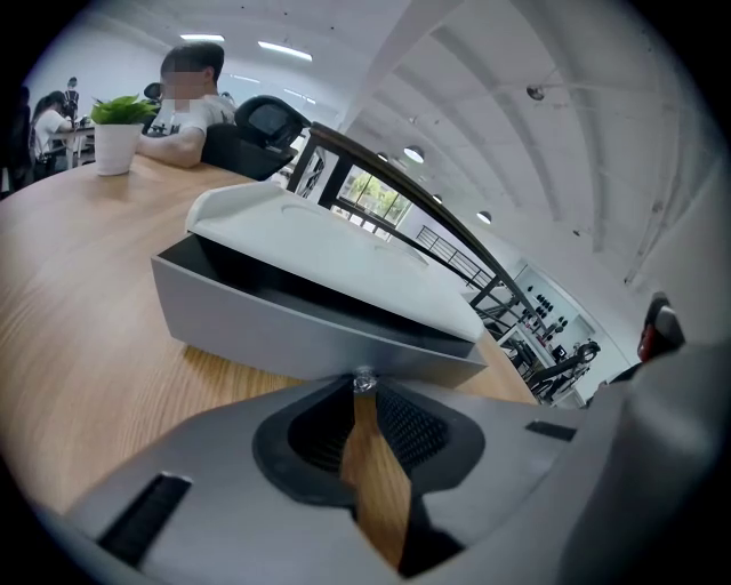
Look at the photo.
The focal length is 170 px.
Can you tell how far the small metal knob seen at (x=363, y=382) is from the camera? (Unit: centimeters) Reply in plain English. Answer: That's 10.4 cm.
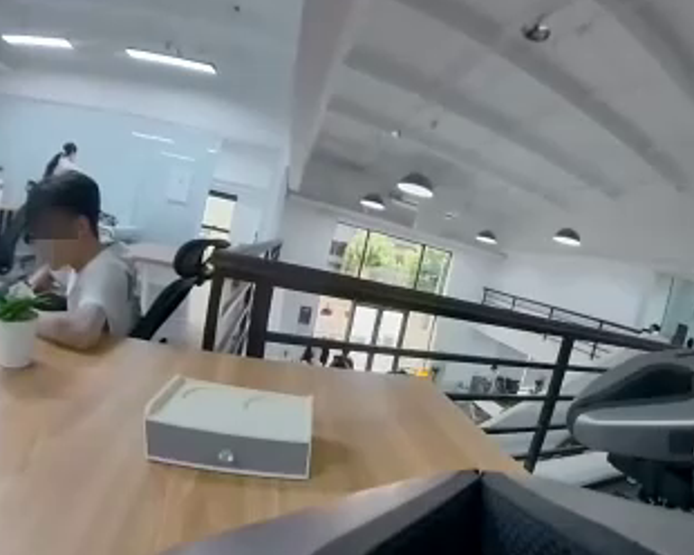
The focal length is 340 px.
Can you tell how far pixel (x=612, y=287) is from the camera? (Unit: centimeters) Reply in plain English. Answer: That's 538.0 cm.
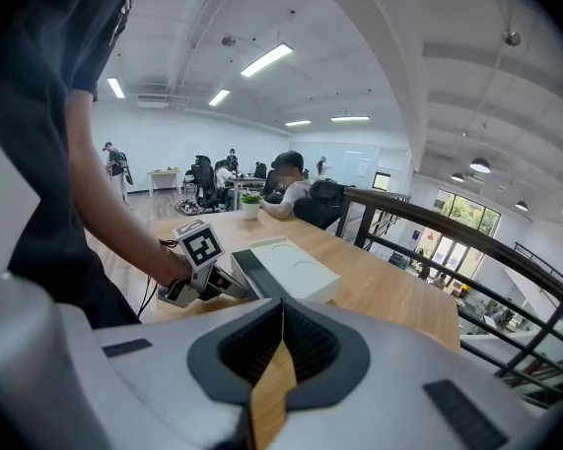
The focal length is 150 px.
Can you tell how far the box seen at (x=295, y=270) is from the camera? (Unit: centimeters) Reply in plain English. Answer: That's 38.0 cm.
